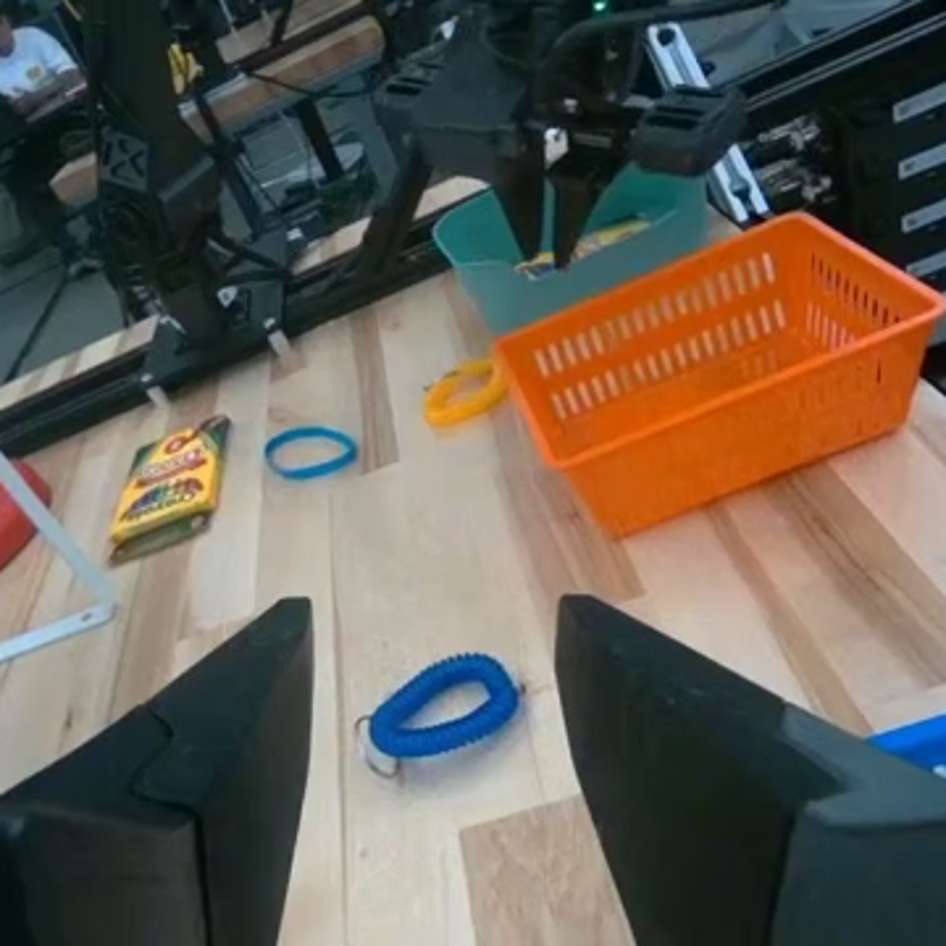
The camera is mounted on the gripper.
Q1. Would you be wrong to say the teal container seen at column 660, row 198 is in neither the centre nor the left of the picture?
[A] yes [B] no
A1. B

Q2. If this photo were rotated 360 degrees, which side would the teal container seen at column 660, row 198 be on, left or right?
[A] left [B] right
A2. B

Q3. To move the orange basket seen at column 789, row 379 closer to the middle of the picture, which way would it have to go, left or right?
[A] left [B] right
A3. A

